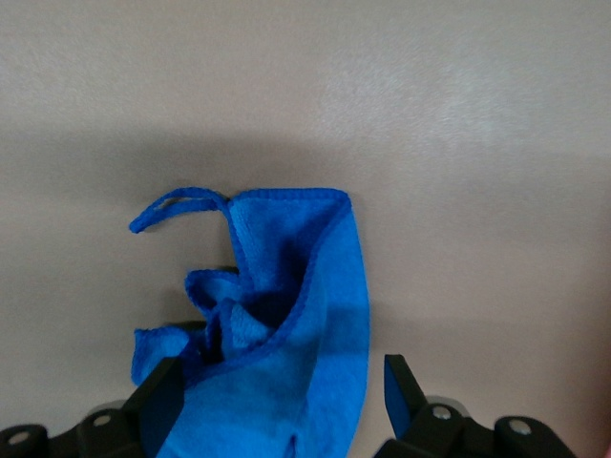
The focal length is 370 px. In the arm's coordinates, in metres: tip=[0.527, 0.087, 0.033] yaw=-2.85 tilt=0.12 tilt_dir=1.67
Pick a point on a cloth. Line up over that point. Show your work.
Cloth: pixel (274, 366)
Spot straight below the gripper: (283, 364)
Gap right in the image ≈ -0.002 m
Gap up in the image ≈ 0.009 m
Image right, in the arm's axes = (cos(yaw), sin(yaw)) = (cos(-2.85), sin(-2.85)) = (-0.958, -0.287)
Image up, in the arm's axes = (-sin(yaw), cos(yaw)) = (0.287, -0.958)
Move = gap right × image right + gap up × image up = -0.002 × (-0.958, -0.287) + 0.009 × (0.287, -0.958) = (0.004, -0.008) m
Goal = tip + move = (0.527, 0.087) + (0.004, -0.008) = (0.531, 0.079) m
Length of the move = √(0.004² + (-0.008)²) = 0.009 m
Lined up to begin with (within 0.02 m)? 0.009 < 0.02, so yes
